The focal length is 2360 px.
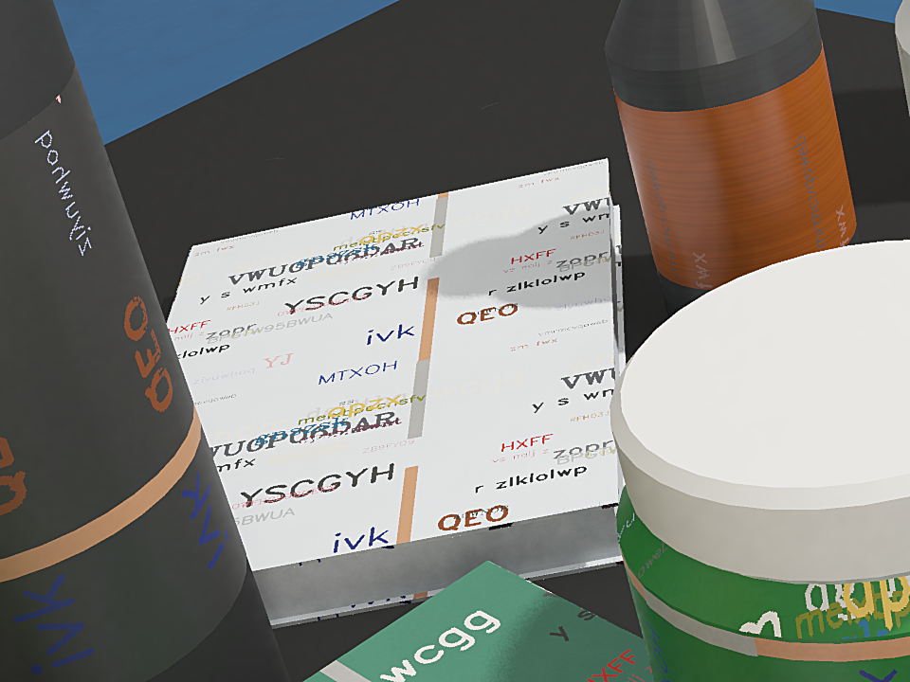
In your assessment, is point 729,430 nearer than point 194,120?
Yes

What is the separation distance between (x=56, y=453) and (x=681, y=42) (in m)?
0.202

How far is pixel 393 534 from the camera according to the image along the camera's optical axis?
519mm

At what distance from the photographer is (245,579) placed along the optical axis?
0.474 m

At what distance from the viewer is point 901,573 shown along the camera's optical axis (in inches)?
11.72

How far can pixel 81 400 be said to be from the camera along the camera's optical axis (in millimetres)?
426

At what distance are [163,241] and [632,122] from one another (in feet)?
0.695

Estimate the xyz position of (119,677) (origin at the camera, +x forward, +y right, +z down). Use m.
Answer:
(0.446, -0.063, 0.064)

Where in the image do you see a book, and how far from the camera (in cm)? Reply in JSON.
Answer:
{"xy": [414, 390], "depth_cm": 57.5}

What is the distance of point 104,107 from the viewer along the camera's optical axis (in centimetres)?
305.7

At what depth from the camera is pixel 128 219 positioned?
1.457 ft

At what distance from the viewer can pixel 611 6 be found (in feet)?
2.691

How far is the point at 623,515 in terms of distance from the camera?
33.6 cm

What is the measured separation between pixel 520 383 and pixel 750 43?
0.097 metres

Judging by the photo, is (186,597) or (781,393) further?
(186,597)

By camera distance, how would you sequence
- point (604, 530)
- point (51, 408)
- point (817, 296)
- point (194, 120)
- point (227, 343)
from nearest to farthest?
point (817, 296) < point (51, 408) < point (604, 530) < point (227, 343) < point (194, 120)

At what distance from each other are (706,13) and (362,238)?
0.478 feet

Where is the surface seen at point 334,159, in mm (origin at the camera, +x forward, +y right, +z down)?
(761, -39, -59)
